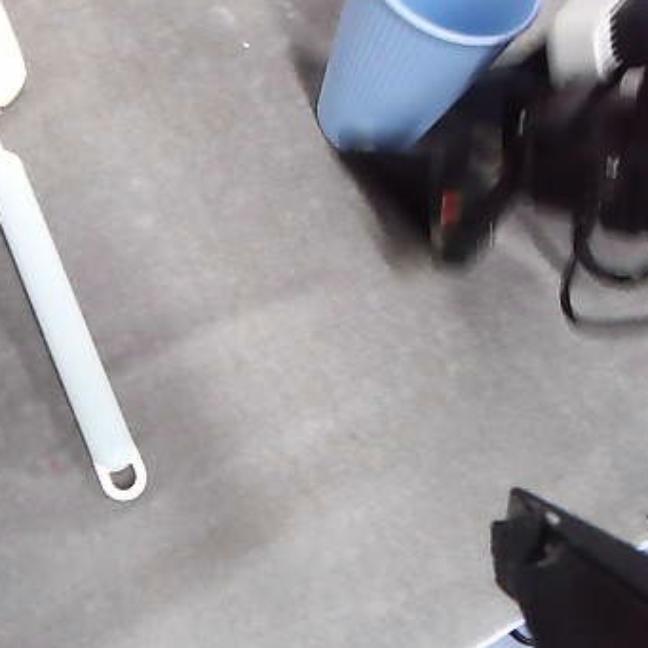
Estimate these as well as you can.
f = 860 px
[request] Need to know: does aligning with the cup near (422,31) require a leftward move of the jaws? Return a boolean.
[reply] false
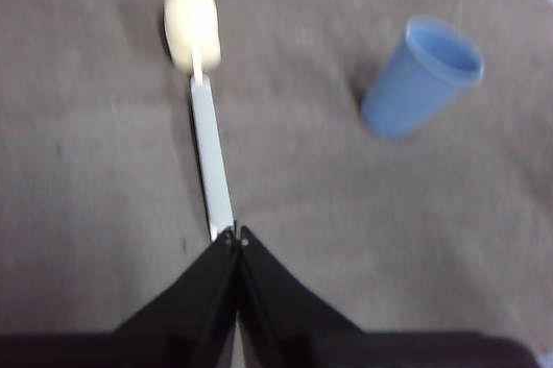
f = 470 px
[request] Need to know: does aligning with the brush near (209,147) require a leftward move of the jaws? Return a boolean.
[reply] true
